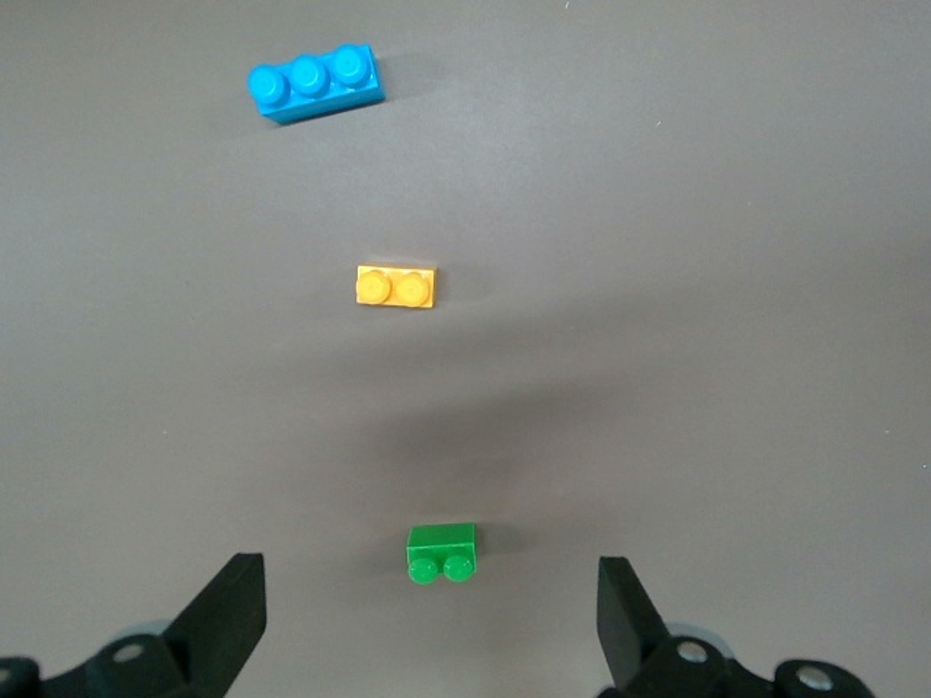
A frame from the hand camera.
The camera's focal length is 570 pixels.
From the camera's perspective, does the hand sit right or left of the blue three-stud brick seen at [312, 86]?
right
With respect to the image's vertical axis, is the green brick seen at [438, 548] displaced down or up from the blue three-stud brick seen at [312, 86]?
down
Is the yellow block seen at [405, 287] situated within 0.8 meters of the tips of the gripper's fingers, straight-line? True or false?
true
